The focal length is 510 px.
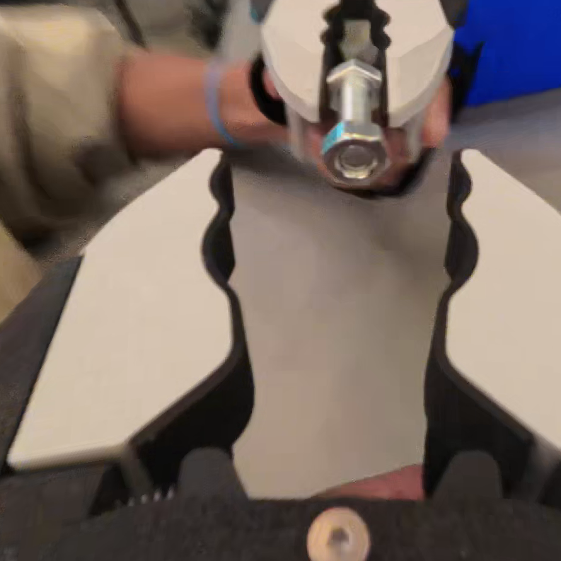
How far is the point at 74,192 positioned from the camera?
0.47 m

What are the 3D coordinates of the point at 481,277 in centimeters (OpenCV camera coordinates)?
(3.5, -0.1, 8.4)

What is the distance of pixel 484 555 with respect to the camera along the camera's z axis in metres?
0.05

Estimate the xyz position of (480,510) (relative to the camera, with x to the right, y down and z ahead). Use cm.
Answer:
(2.1, 2.3, 5.4)

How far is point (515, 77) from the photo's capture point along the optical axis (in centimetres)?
35.1

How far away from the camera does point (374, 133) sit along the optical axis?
126 mm

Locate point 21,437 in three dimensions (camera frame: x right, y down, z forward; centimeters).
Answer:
(-3.0, 1.8, 7.1)

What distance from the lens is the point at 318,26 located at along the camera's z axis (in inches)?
6.58

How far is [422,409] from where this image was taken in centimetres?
24.4

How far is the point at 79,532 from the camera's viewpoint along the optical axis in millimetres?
59

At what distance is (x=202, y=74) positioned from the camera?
0.39 m

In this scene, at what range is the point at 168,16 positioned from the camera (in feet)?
9.46
